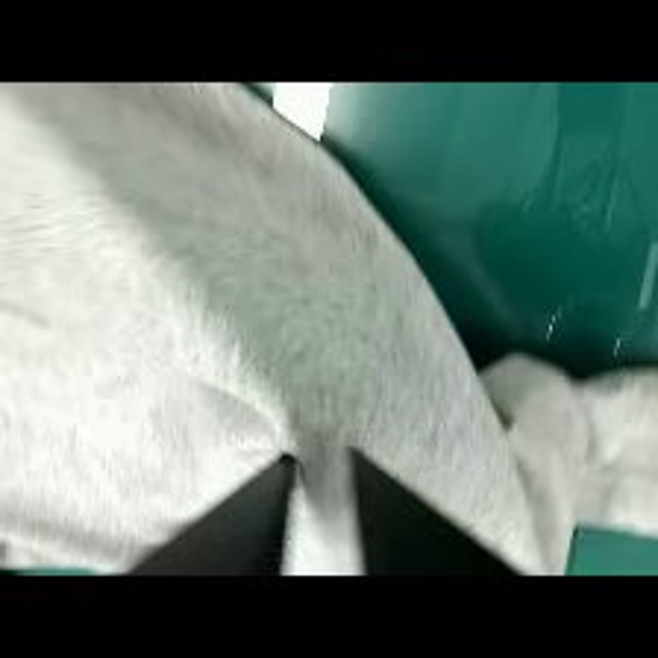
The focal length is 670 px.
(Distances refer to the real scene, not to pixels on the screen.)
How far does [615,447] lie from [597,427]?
0.033 feet

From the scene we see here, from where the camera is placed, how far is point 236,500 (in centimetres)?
13.2

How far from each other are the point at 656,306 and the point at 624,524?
8.3 cm

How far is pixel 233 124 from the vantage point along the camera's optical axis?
19.9cm

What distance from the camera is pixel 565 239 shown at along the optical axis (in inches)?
8.70

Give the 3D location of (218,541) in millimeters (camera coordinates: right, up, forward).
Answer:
(-11, -30, 115)

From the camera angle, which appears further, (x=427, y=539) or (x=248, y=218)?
(x=248, y=218)

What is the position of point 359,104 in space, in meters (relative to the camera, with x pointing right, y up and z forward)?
(0.025, 0.088, 0.226)

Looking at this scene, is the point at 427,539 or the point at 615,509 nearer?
the point at 427,539

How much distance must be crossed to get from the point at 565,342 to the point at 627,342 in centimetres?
1.9

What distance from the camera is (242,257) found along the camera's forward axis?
7.34 inches

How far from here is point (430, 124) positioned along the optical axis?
22.1 cm

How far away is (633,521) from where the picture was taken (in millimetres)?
247

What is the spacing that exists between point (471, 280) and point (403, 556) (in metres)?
0.148

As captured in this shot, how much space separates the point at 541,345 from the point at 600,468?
0.051 m

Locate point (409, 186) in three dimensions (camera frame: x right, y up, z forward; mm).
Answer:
(42, 61, 230)

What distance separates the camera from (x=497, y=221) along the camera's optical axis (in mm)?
225

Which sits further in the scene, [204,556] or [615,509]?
[615,509]

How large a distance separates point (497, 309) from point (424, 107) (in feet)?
0.239

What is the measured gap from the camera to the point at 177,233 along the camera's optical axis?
19.1 centimetres

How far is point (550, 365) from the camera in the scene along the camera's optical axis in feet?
0.781
